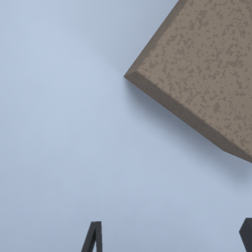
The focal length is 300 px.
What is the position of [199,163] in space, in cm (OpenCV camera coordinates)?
(6.6, 3.4, 28.5)

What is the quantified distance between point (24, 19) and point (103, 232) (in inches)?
7.97

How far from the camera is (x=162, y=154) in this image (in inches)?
11.01

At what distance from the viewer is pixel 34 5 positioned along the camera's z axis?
0.825 feet

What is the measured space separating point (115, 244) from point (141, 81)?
0.508ft

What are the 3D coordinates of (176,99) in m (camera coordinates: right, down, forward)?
(0.033, -0.017, 0.202)

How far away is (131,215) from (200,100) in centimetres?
13.3

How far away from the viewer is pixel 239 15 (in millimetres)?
202

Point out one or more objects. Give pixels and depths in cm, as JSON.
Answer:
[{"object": "box", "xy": [236, 72], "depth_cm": 20.5}]

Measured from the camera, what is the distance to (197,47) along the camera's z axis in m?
0.200

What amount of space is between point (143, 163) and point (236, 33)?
0.131 meters

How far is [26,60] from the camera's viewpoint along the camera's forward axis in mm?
255

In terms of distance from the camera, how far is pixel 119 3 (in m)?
0.260

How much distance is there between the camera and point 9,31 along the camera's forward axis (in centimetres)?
25.1

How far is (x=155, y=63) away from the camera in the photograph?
0.650 feet
